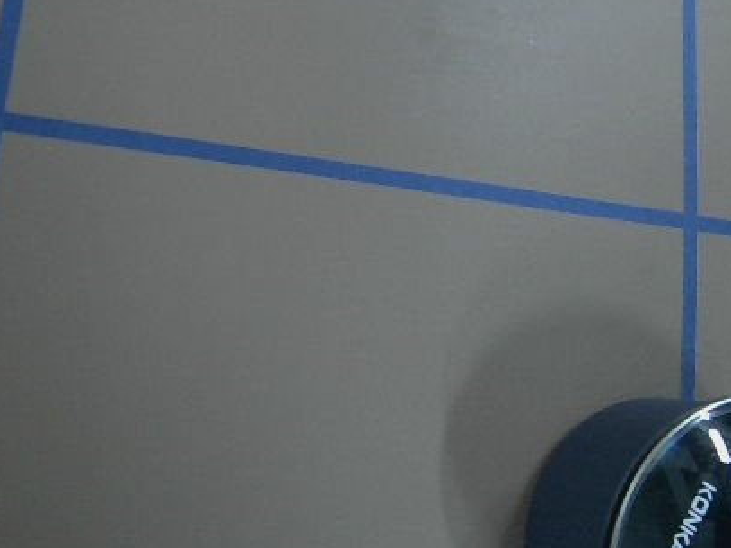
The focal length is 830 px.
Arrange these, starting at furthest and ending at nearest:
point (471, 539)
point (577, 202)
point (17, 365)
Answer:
point (577, 202)
point (471, 539)
point (17, 365)

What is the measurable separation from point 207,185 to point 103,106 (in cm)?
6.6

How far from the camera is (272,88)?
44.4 cm

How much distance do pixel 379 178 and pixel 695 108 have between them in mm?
215

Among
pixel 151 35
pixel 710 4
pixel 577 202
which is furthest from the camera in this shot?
pixel 710 4

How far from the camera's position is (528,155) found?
1.596ft

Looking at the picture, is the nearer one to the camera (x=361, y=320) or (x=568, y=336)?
(x=361, y=320)

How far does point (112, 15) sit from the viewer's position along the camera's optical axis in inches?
16.64

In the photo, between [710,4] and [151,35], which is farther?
[710,4]

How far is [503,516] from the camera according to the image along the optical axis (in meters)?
0.464

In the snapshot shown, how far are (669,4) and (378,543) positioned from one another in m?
0.370

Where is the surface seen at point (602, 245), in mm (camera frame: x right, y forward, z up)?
(139, 496, 17)

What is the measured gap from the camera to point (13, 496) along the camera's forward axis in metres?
0.392

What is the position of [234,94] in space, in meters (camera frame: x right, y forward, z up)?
(-0.070, 0.438, 0.096)

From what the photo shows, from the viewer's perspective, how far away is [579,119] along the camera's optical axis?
49.9 cm

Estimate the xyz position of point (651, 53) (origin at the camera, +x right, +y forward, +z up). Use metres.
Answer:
(0.177, 0.518, 0.138)

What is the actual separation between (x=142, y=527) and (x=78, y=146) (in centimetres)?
19.0

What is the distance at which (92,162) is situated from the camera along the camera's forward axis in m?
0.414

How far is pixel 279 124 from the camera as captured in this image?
0.444 m

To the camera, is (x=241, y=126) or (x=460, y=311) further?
(x=460, y=311)

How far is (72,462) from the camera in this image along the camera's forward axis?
1.315ft

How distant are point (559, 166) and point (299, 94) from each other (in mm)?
160

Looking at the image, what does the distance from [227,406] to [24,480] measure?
100mm
